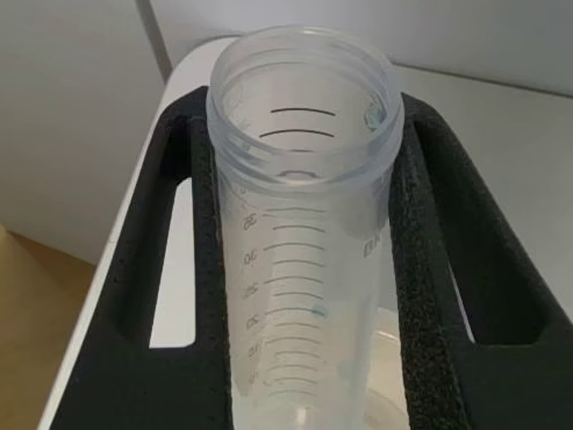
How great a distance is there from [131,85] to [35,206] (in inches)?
21.68

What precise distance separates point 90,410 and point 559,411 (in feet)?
0.147

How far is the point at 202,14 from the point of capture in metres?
0.333

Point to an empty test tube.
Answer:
(305,215)

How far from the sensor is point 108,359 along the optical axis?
0.079 meters

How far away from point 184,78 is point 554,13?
15.8cm

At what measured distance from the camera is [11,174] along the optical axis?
81.6 cm

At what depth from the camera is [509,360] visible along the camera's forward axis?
0.261ft

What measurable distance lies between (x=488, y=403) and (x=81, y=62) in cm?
40.1

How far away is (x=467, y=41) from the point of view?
0.304 metres

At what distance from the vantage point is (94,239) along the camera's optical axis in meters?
0.998

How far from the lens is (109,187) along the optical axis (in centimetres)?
70.6

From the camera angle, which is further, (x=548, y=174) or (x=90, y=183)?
(x=90, y=183)

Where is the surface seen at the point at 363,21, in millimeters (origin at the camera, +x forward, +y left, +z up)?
(306, -31, 80)

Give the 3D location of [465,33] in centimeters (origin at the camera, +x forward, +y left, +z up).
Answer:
(29.9, -7.1, 7.3)

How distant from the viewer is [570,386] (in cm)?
7.7
